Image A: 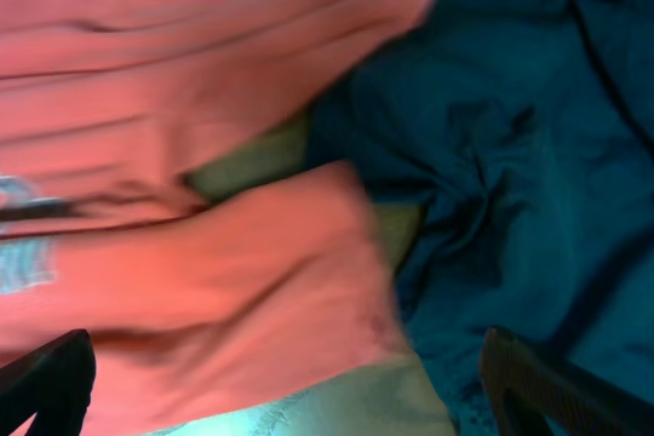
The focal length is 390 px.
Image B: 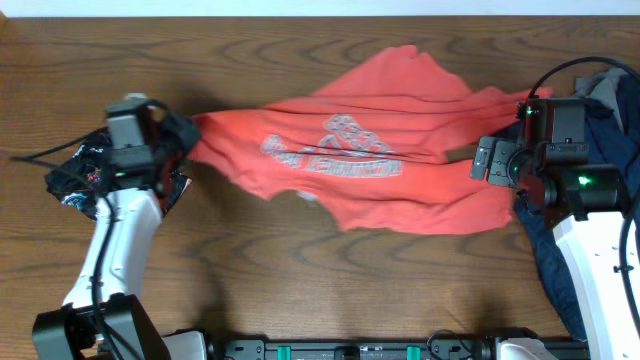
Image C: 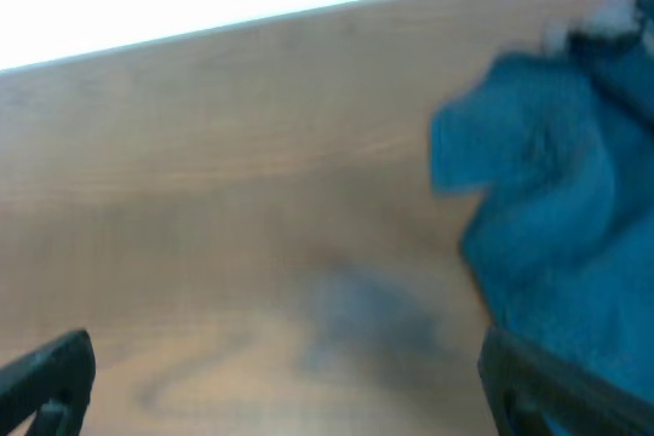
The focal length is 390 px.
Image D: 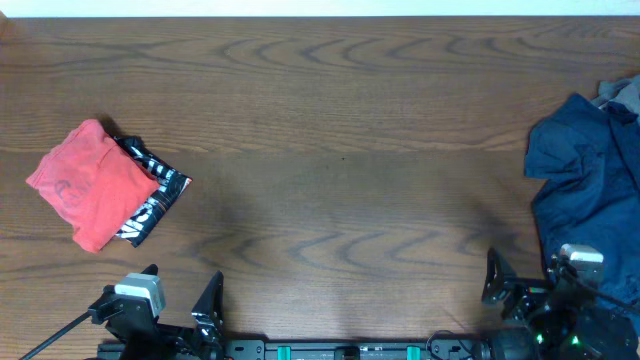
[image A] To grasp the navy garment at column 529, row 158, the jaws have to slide right.
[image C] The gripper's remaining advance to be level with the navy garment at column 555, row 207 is 223 millimetres.
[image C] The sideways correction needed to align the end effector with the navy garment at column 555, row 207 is 221 millimetres to the right.
